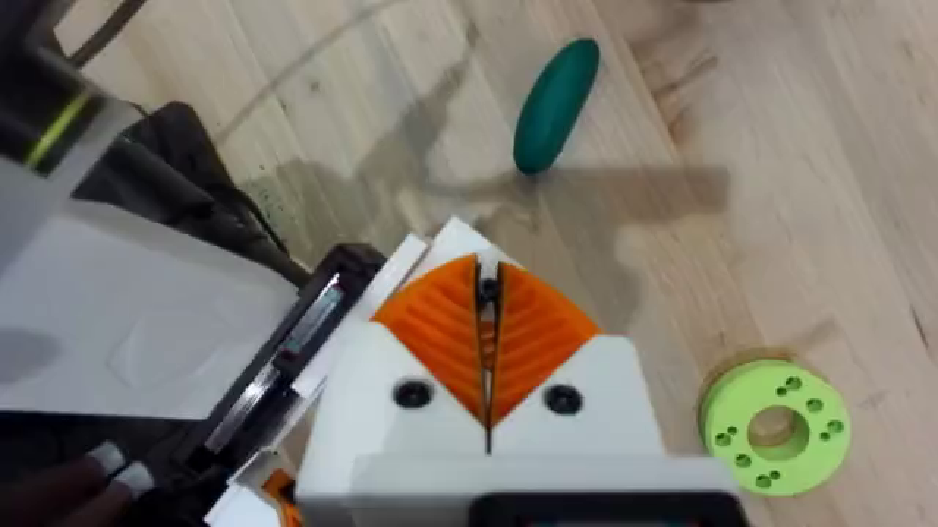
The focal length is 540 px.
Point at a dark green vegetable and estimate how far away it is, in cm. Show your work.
Location: (559, 95)
Opposite edges: (521, 170), (585, 39)
Span in pixels = √((585 - 521)² + (170 - 39)²) = 146 px
Actual span ≈ 8.7 cm
Distance from the camera = focal length · actual span / span in pixels = 540 · 8.7 / 146 = 32.2 cm
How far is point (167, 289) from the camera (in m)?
0.158
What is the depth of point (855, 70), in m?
0.332
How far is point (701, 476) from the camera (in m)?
0.094
